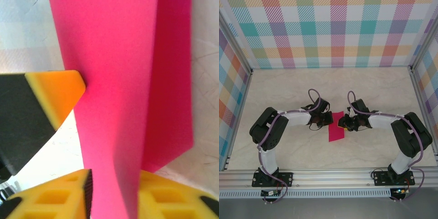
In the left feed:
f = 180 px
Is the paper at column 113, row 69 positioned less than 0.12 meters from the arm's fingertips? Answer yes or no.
Yes
